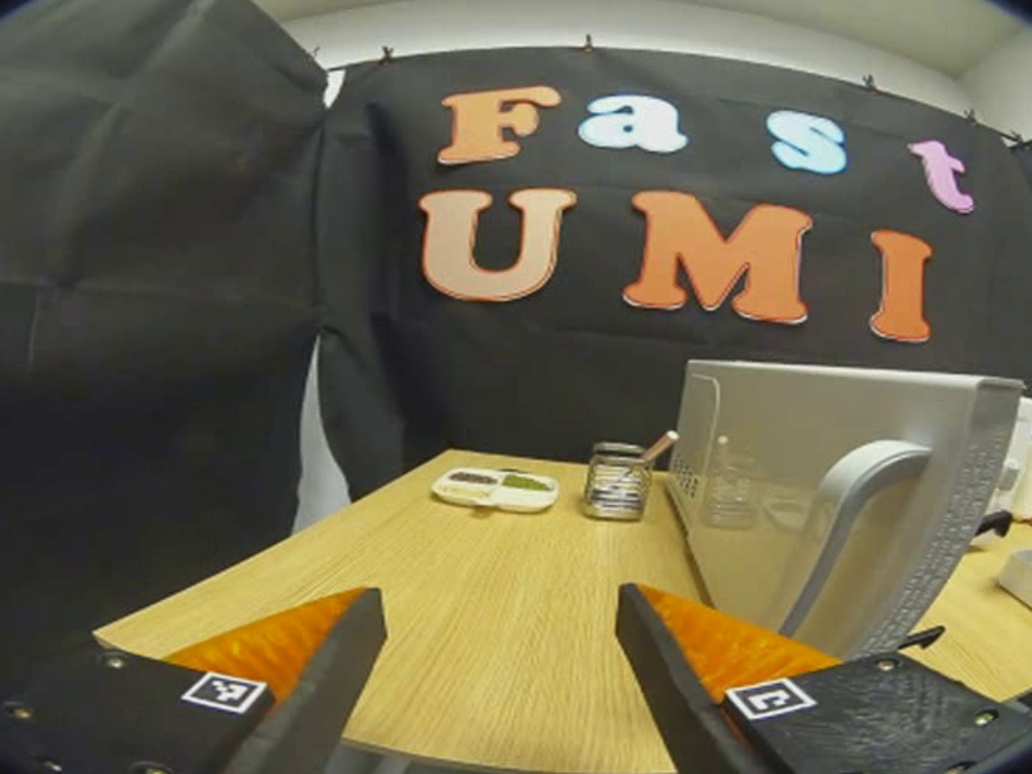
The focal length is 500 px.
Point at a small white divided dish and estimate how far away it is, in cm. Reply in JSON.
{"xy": [497, 489], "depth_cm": 69.1}
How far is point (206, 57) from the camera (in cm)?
65.2
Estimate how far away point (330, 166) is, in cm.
102.7
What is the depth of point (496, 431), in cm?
106.2
